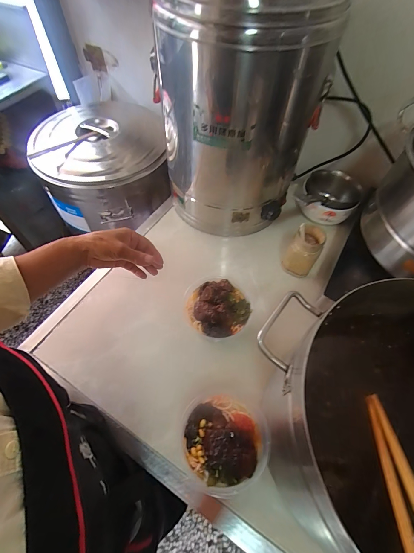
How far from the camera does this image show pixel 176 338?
0.581m

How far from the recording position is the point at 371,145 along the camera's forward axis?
0.701 m

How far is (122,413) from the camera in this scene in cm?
48.7

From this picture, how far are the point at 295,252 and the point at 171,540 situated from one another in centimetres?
104.9

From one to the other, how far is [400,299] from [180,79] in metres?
0.493

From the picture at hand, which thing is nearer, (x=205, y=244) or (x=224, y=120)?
(x=224, y=120)

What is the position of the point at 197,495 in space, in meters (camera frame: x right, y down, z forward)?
(-0.016, 0.357, 0.436)

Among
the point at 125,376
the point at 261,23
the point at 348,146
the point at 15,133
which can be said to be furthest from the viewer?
the point at 15,133

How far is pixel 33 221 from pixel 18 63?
60.8 cm

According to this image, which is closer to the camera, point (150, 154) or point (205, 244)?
point (205, 244)

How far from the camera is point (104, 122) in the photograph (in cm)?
74.5

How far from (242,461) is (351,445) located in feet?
0.510

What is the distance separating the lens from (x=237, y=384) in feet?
1.700

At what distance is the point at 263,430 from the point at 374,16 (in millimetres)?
681

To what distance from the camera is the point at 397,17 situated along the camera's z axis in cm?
43.7

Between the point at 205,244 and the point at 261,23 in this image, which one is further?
the point at 205,244

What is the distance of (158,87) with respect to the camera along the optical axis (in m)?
0.504

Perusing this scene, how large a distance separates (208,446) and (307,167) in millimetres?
692

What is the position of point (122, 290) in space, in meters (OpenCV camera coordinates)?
(-0.196, 0.032, 0.623)

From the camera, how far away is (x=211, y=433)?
1.376 feet

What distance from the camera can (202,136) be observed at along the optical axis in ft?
1.559

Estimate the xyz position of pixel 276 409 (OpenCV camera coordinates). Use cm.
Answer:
(12.3, 23.6, 47.3)

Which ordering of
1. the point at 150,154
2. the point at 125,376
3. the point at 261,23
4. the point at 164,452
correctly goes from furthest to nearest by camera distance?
1. the point at 150,154
2. the point at 125,376
3. the point at 164,452
4. the point at 261,23
